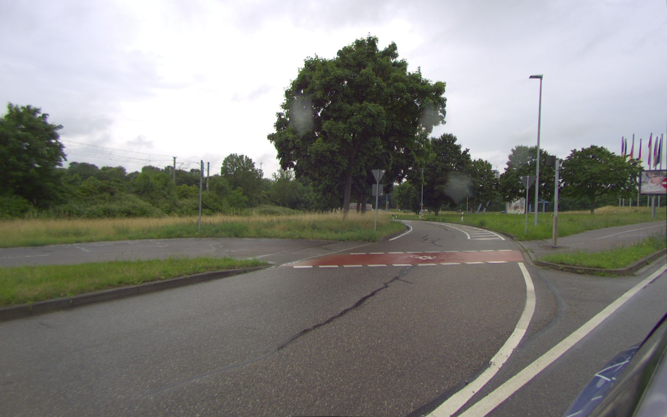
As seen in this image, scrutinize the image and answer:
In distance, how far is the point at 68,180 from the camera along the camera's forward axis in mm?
41662

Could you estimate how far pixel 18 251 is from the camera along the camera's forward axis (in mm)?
9162

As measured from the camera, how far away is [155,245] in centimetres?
1131

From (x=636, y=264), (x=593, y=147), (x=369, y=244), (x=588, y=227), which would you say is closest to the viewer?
(x=636, y=264)

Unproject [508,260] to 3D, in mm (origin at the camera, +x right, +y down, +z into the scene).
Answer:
(5104, 1519, 9815)

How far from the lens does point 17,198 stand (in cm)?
3350

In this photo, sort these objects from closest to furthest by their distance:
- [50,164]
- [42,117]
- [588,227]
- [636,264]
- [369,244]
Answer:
1. [636,264]
2. [369,244]
3. [588,227]
4. [50,164]
5. [42,117]

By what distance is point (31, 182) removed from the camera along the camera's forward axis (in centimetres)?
3501

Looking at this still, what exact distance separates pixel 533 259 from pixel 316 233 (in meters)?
9.28

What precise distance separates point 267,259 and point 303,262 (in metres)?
1.05

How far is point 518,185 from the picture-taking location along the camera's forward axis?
217 feet

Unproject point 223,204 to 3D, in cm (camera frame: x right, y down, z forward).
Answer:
(-2004, 8, 6555)

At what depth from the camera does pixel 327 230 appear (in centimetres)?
1744

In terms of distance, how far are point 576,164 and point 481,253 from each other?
67.0 meters

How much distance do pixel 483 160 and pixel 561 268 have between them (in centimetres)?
7413

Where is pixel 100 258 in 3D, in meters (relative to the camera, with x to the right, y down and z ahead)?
(-5.64, 1.28, 8.50)

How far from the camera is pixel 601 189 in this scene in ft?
198

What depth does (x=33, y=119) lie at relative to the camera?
33.4m

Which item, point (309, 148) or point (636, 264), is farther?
point (309, 148)

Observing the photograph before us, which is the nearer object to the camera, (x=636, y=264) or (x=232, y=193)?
(x=636, y=264)

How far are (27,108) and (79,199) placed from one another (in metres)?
10.6

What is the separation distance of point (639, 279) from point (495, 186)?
74.5 metres
